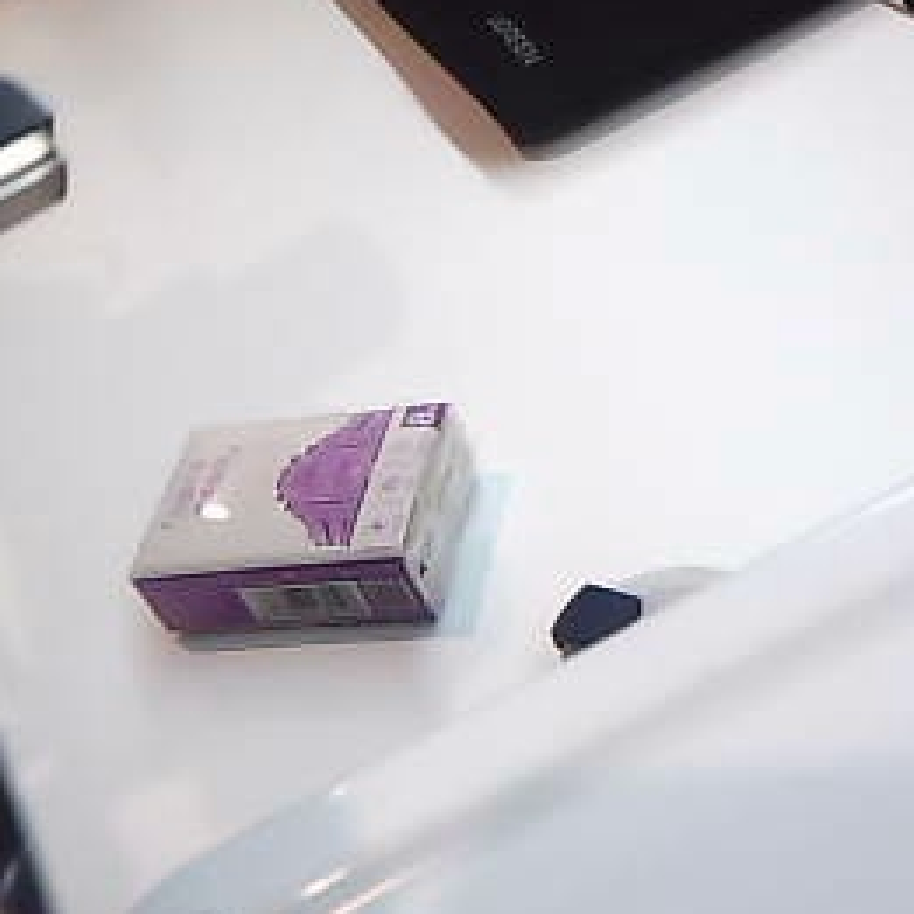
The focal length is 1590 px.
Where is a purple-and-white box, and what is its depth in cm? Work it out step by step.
Position in the image: (320, 516)
Edge pixels: (149, 527), (464, 510)
Apparent span = √((464 - 149)² + (527 - 510)²) = 315 px
Actual span ≈ 8.0 cm
Depth = focal length × actual span / apparent span = 1590 × 8.0 / 315 = 40.4 cm
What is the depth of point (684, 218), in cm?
48.6
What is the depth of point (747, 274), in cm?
45.4
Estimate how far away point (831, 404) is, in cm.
40.0
